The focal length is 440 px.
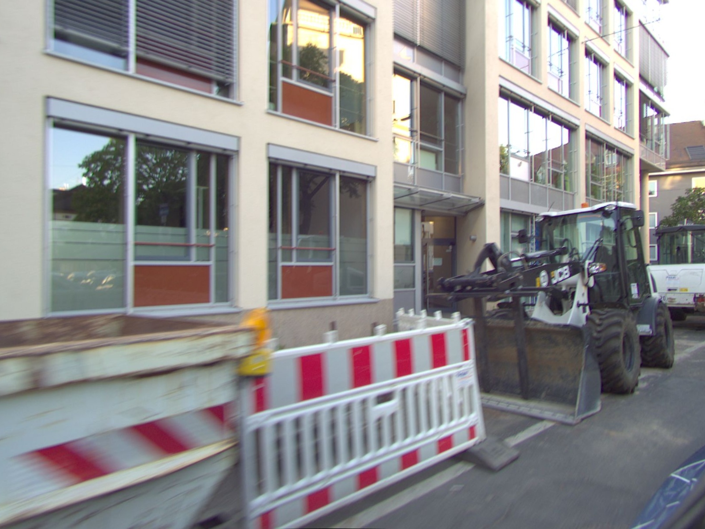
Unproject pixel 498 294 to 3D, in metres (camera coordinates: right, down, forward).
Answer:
(1.52, 0.30, 4.66)

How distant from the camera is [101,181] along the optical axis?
33.4ft

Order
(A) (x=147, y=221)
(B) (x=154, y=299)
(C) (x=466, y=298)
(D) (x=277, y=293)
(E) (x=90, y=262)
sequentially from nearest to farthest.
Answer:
(C) (x=466, y=298) → (E) (x=90, y=262) → (B) (x=154, y=299) → (D) (x=277, y=293) → (A) (x=147, y=221)

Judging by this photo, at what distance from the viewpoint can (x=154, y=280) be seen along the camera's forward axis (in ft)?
20.4

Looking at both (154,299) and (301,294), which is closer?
(154,299)

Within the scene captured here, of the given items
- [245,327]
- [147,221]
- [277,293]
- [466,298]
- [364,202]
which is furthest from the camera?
[147,221]

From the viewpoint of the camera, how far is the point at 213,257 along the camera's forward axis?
22.2 feet

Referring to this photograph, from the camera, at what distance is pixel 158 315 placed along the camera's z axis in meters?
6.14

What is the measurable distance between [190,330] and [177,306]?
0.42m

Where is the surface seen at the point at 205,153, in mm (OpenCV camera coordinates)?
(-2319, -1680, 6767)

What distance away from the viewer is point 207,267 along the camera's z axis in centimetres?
675

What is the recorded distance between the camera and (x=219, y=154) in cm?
678

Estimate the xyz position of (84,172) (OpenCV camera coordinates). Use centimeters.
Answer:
(-585, -194, 929)

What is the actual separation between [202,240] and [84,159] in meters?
3.65

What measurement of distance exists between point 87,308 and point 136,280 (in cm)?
70

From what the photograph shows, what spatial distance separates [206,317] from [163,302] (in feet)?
2.16

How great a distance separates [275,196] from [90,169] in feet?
14.7

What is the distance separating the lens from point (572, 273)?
6173 mm

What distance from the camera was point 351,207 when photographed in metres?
9.81

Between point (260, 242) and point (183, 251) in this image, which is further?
point (260, 242)

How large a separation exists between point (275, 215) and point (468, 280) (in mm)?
4046

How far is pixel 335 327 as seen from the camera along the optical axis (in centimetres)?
823
